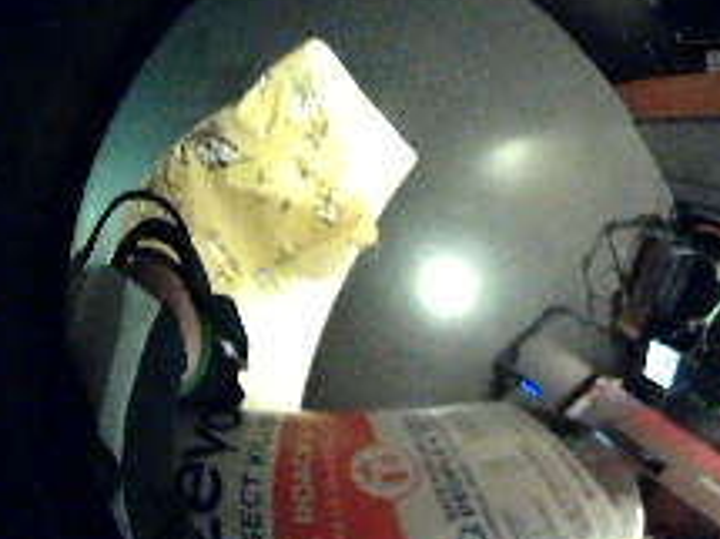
measured depth of the spot at (426, 68):
24.9 centimetres
distance from camera to the spot at (487, 88):
25.8 centimetres
camera depth of the spot at (443, 155):
27.9 centimetres
depth at the spot at (504, 138):
27.8 centimetres
the spot at (500, 108) depth estimate:
26.6 centimetres
the spot at (487, 189) distance from lens:
29.4 centimetres
depth to the spot at (497, 145):
28.0 centimetres
